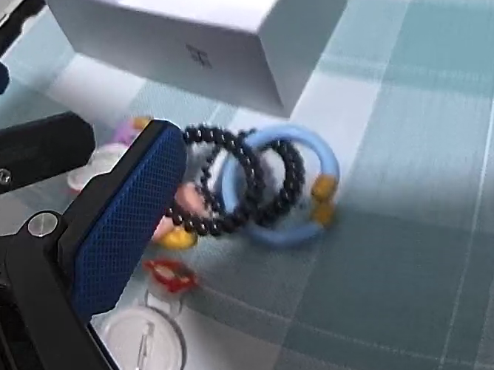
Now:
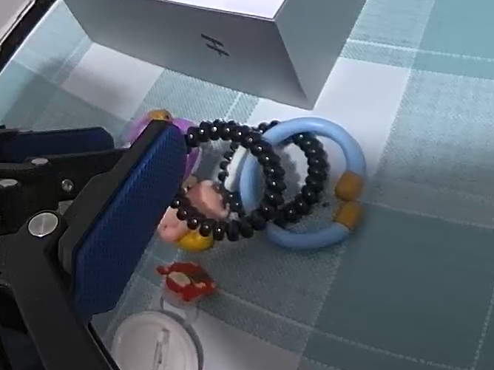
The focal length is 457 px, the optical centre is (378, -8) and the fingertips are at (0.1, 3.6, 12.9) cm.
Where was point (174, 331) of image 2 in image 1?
[158, 324]
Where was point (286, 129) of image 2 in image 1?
[265, 136]
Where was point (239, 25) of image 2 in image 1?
[223, 37]
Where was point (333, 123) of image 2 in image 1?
[309, 131]
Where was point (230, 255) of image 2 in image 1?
[212, 252]
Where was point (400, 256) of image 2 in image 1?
[372, 253]
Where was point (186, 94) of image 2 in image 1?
[169, 102]
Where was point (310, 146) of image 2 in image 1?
[287, 152]
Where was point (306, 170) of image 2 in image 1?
[283, 173]
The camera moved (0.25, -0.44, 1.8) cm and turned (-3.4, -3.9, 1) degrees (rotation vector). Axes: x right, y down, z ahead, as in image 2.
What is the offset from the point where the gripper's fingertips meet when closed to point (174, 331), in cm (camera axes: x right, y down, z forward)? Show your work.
In image 1: (158, 324)
Lens distortion: large, but it mostly cancels out here
Without the rotation = (158, 324) rotated by (3.4, 3.9, -1) degrees = (208, 279)
Disparity in y = 279 - 331 = -52 px
Pixels from centre = 279 - (-8) = 287 px
Depth = (focal length · move down - pixels from centre · move ahead) / disparity = (457 · (-0.44) - 287 · 1.8) / (-52) = (-201.08 - 516.6) / (-52) = -717.68 / (-52) = 13.8 cm
Right of the camera ≈ -8.6 cm
Down from the camera ≈ 14.3 cm
From the fingertips = (right, down, depth) - fingertips = (-8.6, 14.3, 13.8) - (0.1, 3.6, 12.9) = (-8.7, 10.7, 0.9) cm
Would closing now pinch that exact spot? no
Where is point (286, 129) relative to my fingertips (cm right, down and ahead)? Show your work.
In image 1: (265, 136)
Lens distortion: large, but it mostly cancels out here
Without the rotation = (265, 136) rotated by (3.4, 3.9, -1) degrees = (301, 107)
Disparity in y = 107 - 129 = -22 px
Pixels from centre = 107 - (-8) = 115 px
Depth = (focal length · move down - pixels from centre · move ahead) / disparity = (457 · (-0.44) - 115 · 1.8) / (-22) = (-201.08 - 207) / (-22) = -408.08 / (-22) = 18.5 cm
Right of the camera ≈ -3.9 cm
Down from the camera ≈ 5.8 cm
From the fingertips = (right, down, depth) - fingertips = (-3.9, 5.8, 18.5) - (0.1, 3.6, 12.9) = (-4.0, 2.2, 5.6) cm
Would closing now pinch that exact spot? no
